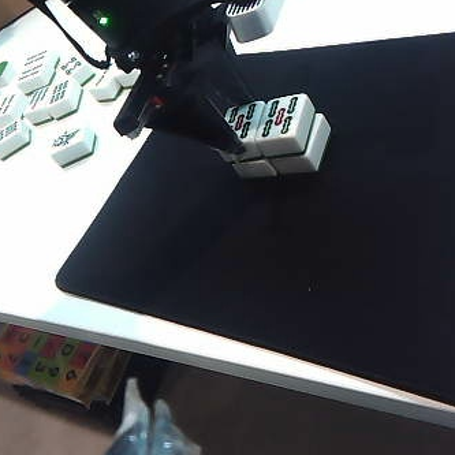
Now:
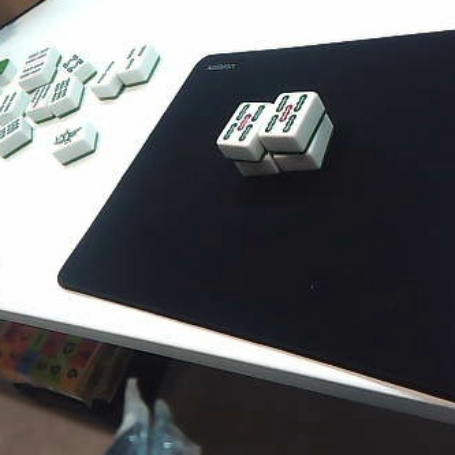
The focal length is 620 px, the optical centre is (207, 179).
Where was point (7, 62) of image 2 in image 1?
[6, 64]
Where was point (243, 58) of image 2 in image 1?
[240, 60]
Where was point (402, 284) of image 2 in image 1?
[399, 287]
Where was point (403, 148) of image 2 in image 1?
[400, 150]
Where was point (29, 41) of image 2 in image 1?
[28, 43]
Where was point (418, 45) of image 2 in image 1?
[416, 47]
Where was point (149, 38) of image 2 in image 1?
hidden
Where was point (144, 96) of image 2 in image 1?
hidden
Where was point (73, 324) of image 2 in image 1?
[70, 326]
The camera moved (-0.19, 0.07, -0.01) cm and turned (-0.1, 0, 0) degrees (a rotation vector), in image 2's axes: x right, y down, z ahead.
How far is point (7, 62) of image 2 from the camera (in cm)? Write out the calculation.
Match in image 1: (6, 64)
Lens distortion: small
Corrected for the turn = (6, 64) rotated by (0.1, 0, 0) degrees = (6, 63)
Parallax in x = 6 − 7 = -1 px, too small to triangulate
Depth ≈ 92.9 cm
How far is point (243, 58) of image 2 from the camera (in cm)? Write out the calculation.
Match in image 1: (240, 60)
Lens distortion: small
Corrected for the turn = (240, 60) rotated by (0.1, 0, 0) degrees = (240, 59)
Parallax in x = 240 − 243 = -3 px, too small to triangulate
Depth ≈ 62.4 cm
